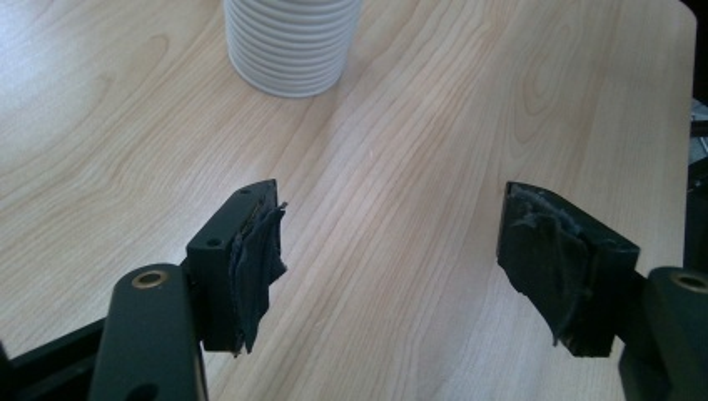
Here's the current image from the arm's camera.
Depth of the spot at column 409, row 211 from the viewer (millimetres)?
199 millimetres, roughly.

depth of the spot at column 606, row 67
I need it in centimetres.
Roughly 30 centimetres from the viewpoint.

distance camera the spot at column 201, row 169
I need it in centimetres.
About 18 centimetres from the camera.

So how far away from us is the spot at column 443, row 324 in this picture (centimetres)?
Close to 18 centimetres.

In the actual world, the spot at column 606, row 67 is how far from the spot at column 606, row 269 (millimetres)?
They're about 316 millimetres apart.

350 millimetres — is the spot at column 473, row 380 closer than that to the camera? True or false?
true

